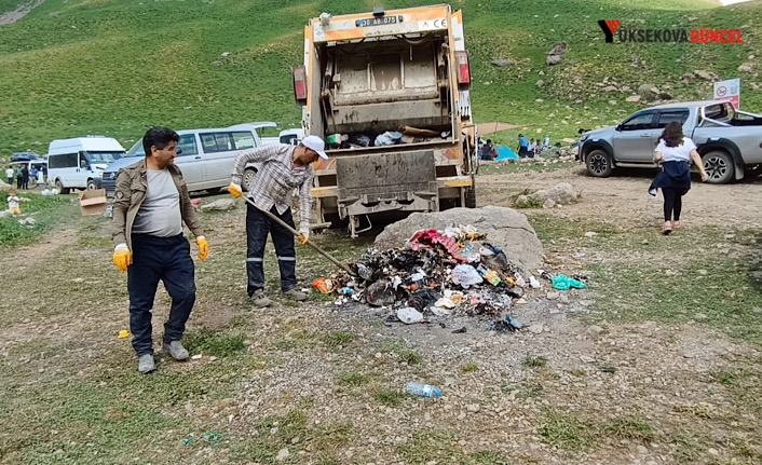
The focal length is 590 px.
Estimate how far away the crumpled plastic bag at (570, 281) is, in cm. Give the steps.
Opposite edges: (551, 283), (585, 283)
True size ≈ 29.6 cm
Apparent size = 585 - 551 = 34 px
Distance = focal length × true size / apparent size = 590 × 29.6 / 34 = 513.6 cm
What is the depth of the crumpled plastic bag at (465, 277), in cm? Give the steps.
Opposite edges: (450, 278), (482, 278)
True size ≈ 26.4 cm
Apparent size = 482 - 450 = 32 px
Distance = focal length × true size / apparent size = 590 × 26.4 / 32 = 486.8 cm
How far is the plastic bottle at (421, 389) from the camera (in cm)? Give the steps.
Opposite edges: (405, 387), (441, 393)
True size ≈ 20.6 cm
Apparent size = √((441 - 405)² + (393 - 387)²) = 36 px
Distance = focal length × true size / apparent size = 590 × 20.6 / 36 = 337.6 cm
